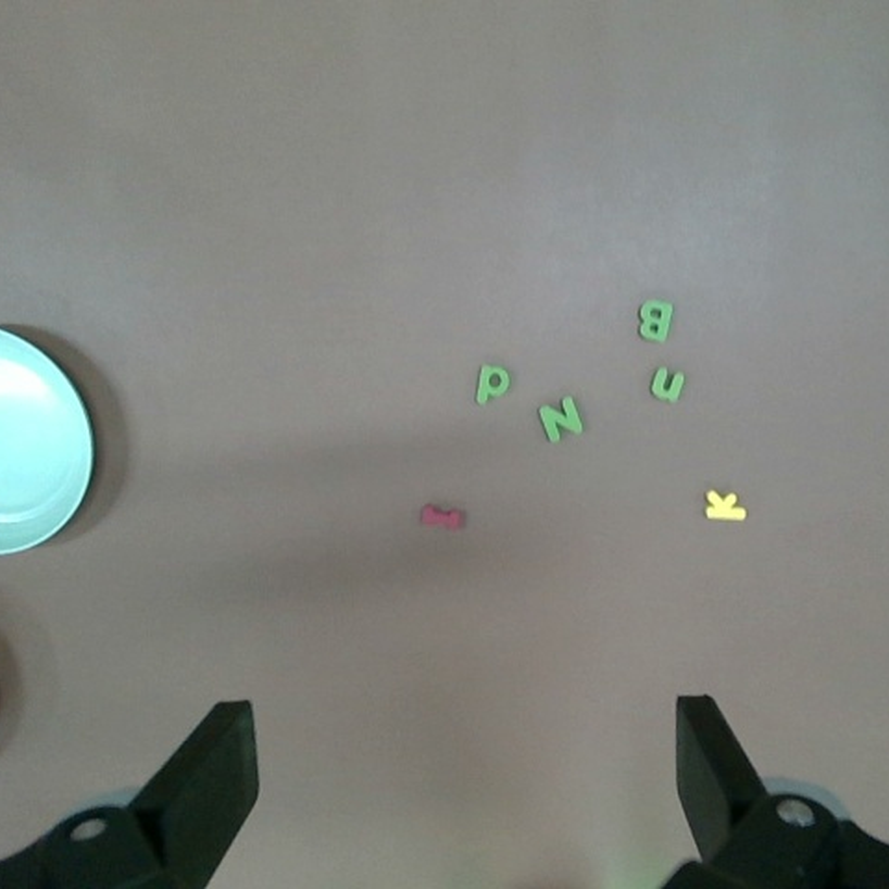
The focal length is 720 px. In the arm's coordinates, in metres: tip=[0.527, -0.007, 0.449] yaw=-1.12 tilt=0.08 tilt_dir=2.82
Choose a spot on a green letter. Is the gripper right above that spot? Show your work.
Green letter: at (554, 421)
Going straight down, the gripper lands at: (525, 429)
Gap right in the image ≈ 0.024 m
Gap up in the image ≈ 0.007 m
Image right, in the arm's axes = (cos(yaw), sin(yaw)) = (cos(-1.12), sin(-1.12)) = (0.436, -0.900)
Image up, in the arm's axes = (-sin(yaw), cos(yaw)) = (0.900, 0.436)
Move = gap right × image right + gap up × image up = 0.024 × (0.436, -0.900) + 0.007 × (0.900, 0.436) = (0.017, -0.019) m
Target = tip + move = (0.527, -0.007) + (0.017, -0.019) = (0.544, -0.026) m
Distance to move = √(0.017² + (-0.019)²) = 0.025 m
Lined up (within 0.02 m)? 0.025 ≥ 0.02, so no
